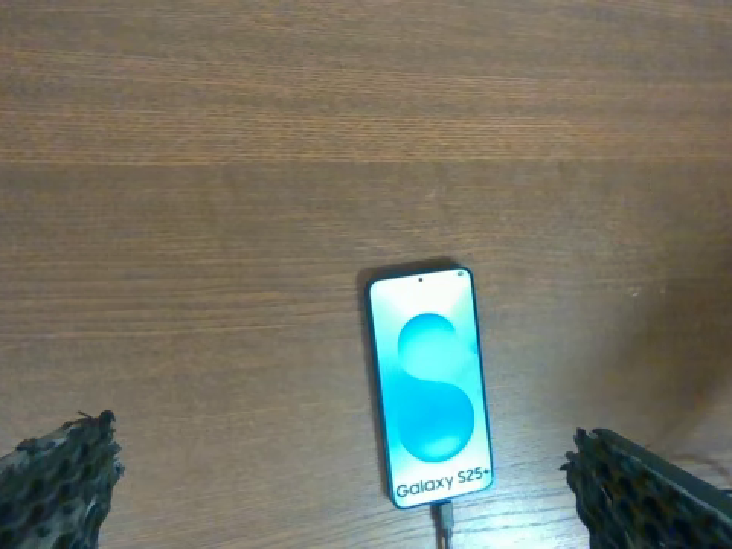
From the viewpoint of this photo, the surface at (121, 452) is 11.5 inches away.
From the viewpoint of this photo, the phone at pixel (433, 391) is 13.1 inches away.
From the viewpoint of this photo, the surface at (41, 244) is 11.1 inches away.
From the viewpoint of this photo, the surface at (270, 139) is 12.4 inches away.
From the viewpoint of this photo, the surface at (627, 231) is 15.3 inches away.
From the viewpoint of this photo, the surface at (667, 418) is 15.7 inches away.
